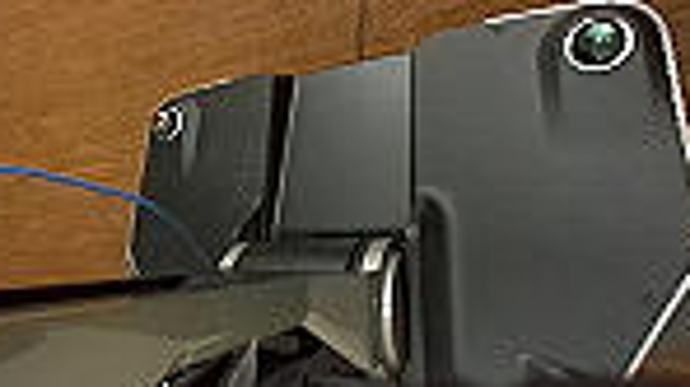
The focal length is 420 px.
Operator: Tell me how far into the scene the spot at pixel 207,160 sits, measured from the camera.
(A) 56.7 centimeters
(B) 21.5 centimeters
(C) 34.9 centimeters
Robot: A
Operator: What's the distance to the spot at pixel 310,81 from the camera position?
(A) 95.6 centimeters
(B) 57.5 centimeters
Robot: B
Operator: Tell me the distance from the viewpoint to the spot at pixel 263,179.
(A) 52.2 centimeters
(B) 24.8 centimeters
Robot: A
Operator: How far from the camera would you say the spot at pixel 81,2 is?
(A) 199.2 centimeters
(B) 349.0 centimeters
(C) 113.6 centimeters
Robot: C
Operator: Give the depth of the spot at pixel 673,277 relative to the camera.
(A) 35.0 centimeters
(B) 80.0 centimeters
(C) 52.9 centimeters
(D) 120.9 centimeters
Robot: A
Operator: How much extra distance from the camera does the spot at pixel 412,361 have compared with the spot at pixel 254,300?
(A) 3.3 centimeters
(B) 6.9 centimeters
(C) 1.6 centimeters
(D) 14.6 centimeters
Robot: D
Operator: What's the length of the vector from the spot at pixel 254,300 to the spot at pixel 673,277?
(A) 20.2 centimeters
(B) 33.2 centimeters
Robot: B
